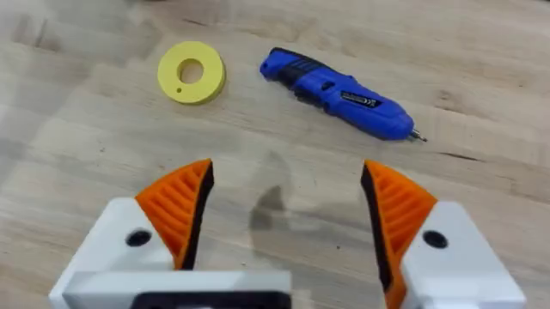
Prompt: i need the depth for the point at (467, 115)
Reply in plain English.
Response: 16.5 in from the camera.

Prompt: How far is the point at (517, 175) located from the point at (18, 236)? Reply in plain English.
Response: My estimate is 25.7 in.

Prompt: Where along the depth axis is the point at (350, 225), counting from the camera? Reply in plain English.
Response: Depth: 15.8 in.

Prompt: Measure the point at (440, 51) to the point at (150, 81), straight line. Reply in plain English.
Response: 16.0 in or so.

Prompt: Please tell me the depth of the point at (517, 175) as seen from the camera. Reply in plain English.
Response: Close to 15.9 in.

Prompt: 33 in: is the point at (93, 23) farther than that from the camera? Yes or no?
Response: No

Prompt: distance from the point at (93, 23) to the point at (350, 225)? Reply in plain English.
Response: Somewhere around 18.3 in.

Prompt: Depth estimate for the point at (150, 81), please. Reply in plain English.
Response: The point at (150, 81) sits about 17.4 in away.

